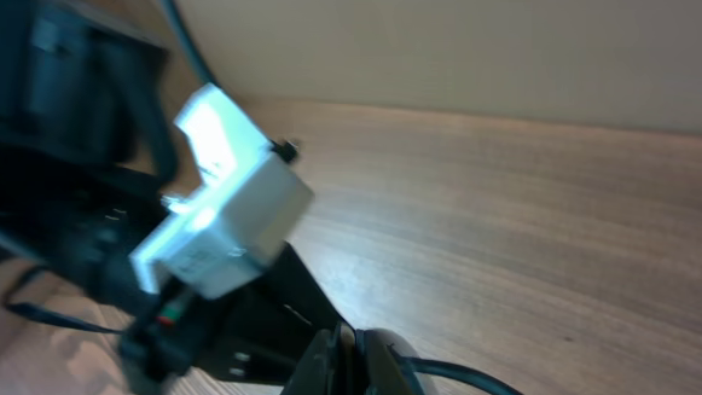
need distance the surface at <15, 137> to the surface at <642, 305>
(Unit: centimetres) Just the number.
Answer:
48.8
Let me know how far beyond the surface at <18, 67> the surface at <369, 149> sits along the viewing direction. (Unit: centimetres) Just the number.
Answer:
51.0
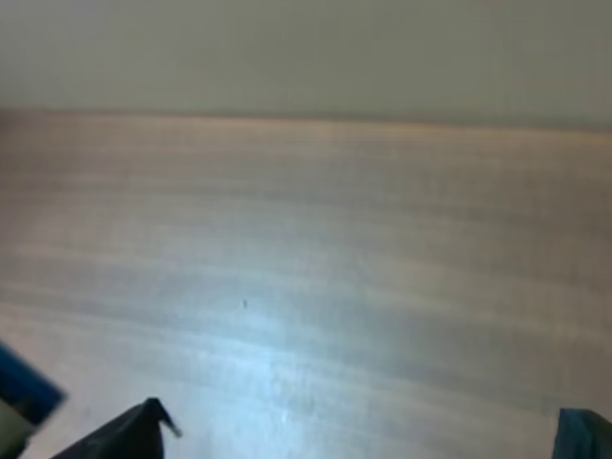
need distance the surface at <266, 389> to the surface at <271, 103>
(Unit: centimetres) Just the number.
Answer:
29.1
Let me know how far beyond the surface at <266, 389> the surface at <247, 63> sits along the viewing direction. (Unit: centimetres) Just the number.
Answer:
9.9
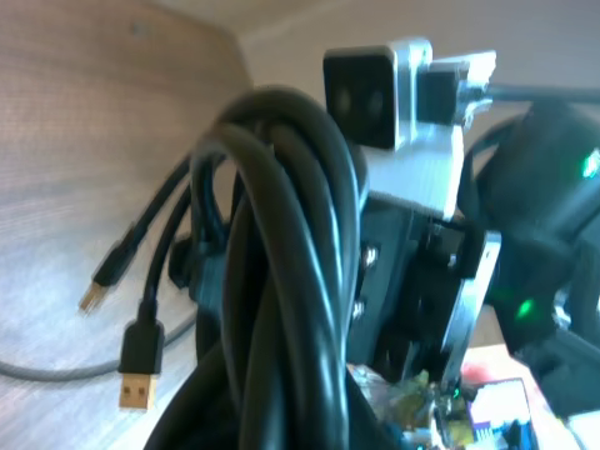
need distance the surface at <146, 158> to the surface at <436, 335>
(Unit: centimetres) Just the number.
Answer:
44.3
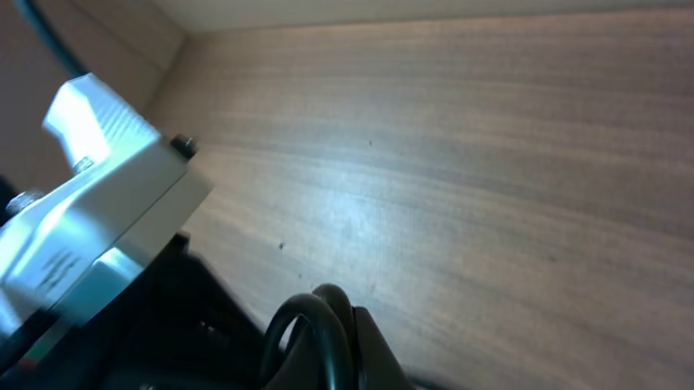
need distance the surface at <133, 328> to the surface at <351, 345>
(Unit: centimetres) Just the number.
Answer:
9.5
